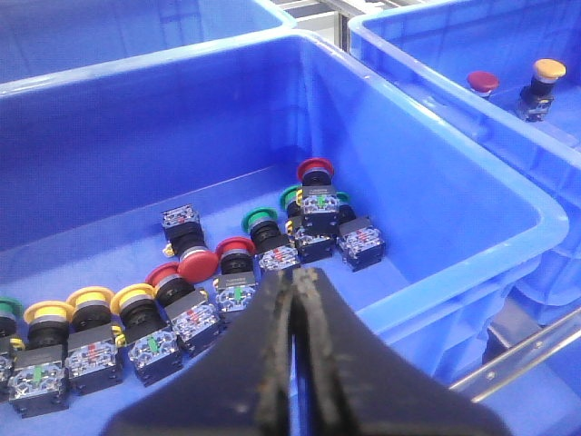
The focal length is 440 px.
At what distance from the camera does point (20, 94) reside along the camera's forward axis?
362mm

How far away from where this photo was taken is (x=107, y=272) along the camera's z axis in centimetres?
43.0

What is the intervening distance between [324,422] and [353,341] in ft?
0.059

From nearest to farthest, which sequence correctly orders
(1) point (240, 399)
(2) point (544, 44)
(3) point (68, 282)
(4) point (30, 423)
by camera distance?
(1) point (240, 399) < (4) point (30, 423) < (3) point (68, 282) < (2) point (544, 44)

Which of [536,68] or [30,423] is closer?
[30,423]

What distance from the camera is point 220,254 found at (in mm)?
422

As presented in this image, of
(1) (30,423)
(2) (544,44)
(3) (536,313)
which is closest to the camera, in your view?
(1) (30,423)

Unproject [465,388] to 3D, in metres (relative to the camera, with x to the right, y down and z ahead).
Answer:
(0.131, 0.144, 0.339)

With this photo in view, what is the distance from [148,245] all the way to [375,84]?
0.271 m

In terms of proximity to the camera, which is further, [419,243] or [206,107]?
[206,107]

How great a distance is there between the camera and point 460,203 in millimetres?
321

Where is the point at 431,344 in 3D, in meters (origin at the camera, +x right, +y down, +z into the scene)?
(0.084, 0.088, 0.268)

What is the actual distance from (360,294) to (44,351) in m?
0.259

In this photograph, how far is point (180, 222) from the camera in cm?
43.9

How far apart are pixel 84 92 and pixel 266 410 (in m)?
0.386

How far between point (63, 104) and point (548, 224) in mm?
375

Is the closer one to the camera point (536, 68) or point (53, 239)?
point (53, 239)

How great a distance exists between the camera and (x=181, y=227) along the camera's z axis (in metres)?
0.434

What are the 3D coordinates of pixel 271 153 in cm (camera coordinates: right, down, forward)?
(-2.3, -5.4, 53.6)

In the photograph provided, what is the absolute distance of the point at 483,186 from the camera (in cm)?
29.6

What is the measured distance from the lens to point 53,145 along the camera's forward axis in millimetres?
399

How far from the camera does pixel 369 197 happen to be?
17.06 inches

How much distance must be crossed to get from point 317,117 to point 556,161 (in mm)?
240
